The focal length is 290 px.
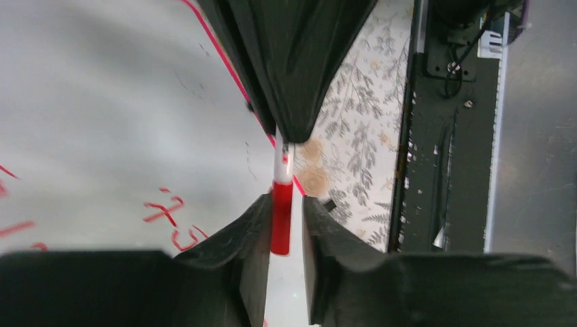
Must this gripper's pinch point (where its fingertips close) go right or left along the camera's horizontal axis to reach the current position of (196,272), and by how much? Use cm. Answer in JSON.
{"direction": "left", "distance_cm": 1.7}

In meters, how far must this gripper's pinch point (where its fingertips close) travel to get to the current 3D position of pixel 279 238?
0.019

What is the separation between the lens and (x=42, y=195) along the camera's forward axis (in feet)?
0.606

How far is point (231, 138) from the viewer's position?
1.004 feet

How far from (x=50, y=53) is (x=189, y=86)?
0.361ft

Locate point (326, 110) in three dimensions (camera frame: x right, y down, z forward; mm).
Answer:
(48, -74, 382)

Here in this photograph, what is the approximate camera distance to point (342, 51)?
5.01 inches

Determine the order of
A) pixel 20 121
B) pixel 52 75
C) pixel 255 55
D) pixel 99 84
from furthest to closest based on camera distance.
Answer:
pixel 99 84
pixel 52 75
pixel 20 121
pixel 255 55

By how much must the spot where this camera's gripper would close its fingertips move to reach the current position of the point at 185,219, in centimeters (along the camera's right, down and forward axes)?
(-8.5, 2.5, 9.3)

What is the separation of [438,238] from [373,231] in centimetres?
9.1

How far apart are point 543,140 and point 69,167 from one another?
21.54 inches

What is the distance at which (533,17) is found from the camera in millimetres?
405

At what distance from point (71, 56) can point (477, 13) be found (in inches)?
17.07

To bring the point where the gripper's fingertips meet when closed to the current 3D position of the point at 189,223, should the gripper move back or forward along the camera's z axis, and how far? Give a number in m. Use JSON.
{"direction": "forward", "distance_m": 0.095}

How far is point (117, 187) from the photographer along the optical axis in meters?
0.216

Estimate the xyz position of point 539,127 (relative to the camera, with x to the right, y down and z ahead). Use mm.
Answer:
(348, -55, 404)

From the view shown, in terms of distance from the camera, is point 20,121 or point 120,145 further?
point 120,145

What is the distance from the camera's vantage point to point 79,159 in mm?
206

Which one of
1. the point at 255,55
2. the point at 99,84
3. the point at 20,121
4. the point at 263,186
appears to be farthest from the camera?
the point at 263,186

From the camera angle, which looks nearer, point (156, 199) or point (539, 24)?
point (156, 199)

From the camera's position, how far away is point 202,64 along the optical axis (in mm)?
315

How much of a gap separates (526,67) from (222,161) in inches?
17.09

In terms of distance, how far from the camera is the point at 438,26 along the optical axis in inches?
15.23

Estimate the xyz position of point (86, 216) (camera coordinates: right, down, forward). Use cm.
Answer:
(-13.9, 3.4, 19.6)

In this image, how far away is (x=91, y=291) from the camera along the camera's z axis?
0.110 ft

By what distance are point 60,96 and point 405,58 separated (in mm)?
381

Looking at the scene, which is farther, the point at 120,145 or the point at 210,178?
the point at 210,178
